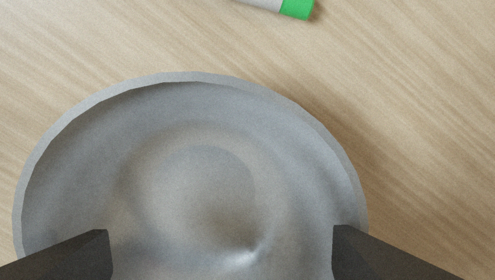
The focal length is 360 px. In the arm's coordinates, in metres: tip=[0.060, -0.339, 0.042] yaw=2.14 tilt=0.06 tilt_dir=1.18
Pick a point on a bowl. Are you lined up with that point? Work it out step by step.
Bowl: pixel (191, 181)
Going straight down, the gripper lands at: (224, 193)
Gap right in the image: about -0.014 m
Gap up in the image: about 0.006 m
Image right, in the arm's axes = (cos(yaw), sin(yaw)) = (cos(2.14), sin(2.14)) = (-0.539, 0.842)
Image up, in the arm's axes = (-sin(yaw), cos(yaw)) = (-0.842, -0.539)
Move = gap right * image right + gap up * image up = -0.014 * (-0.539, 0.842) + 0.006 * (-0.842, -0.539) = (0.002, -0.015) m
New position = tip + move = (0.060, -0.339) + (0.002, -0.015) = (0.062, -0.354) m
Length of the move = sqrt(0.002^2 + (-0.015)^2) = 0.015 m
Lined up (within 0.02 m)? 0.015 < 0.02, so yes
